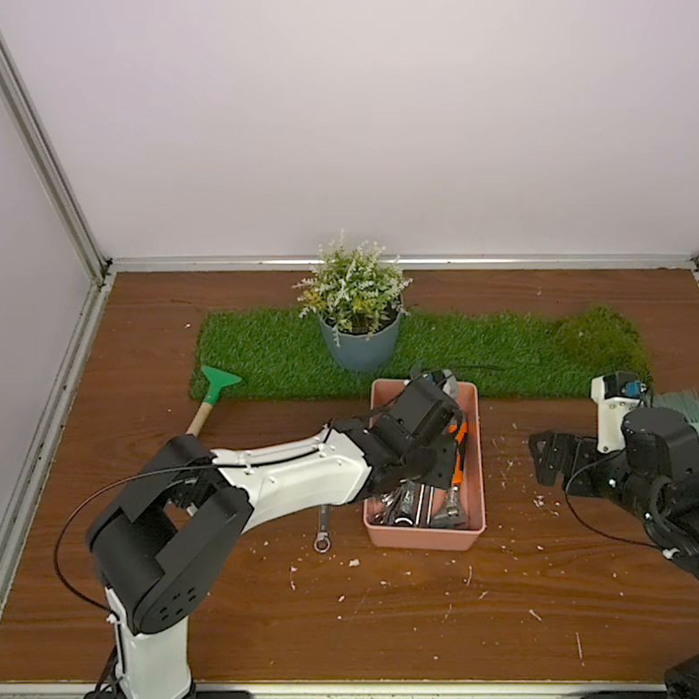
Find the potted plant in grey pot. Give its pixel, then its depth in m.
(356, 289), 0.947 m
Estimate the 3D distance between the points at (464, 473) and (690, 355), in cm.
47.4
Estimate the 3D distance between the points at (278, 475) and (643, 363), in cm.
71.9
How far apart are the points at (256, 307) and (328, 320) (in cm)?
22.2
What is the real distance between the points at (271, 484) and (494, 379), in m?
0.587
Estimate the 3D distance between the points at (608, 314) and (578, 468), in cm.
42.8
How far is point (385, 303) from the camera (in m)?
0.967
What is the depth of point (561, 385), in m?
1.036
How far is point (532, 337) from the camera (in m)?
1.099
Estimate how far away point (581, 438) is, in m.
0.720
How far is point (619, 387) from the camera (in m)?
0.726
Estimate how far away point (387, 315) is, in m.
0.976
